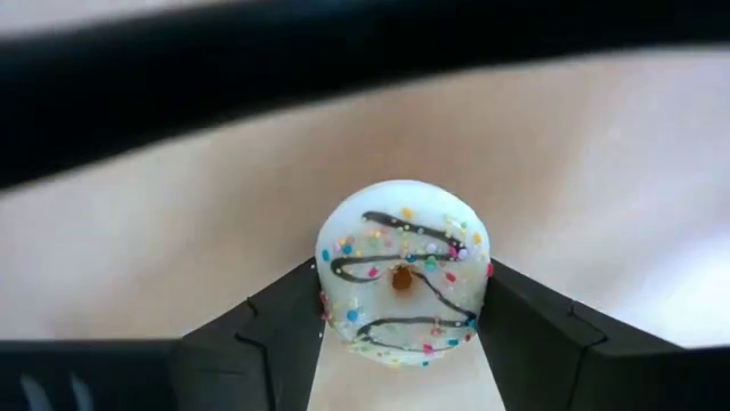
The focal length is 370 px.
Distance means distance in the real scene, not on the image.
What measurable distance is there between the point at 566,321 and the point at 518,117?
52 mm

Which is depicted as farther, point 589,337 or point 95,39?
point 95,39

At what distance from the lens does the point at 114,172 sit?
0.111m

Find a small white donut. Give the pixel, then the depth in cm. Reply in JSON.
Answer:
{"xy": [402, 272], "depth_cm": 8.8}

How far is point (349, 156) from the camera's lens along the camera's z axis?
0.102 meters

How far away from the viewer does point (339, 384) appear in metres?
0.139

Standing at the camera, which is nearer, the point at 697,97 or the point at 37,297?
the point at 697,97

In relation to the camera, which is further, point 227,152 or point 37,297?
point 37,297

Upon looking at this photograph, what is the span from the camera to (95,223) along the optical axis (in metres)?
0.119

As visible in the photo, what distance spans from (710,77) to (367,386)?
0.137 metres

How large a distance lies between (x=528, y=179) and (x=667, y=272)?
0.053 metres

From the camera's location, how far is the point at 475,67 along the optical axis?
90mm

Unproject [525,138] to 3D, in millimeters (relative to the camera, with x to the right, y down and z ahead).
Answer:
(41, -18, 96)

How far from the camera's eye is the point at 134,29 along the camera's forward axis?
0.306 ft

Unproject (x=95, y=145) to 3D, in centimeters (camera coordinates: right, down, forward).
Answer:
(-8.0, -1.9, 10.7)

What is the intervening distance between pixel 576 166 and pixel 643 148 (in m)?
0.016

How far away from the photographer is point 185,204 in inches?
4.44

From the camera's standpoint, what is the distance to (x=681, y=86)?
87 mm
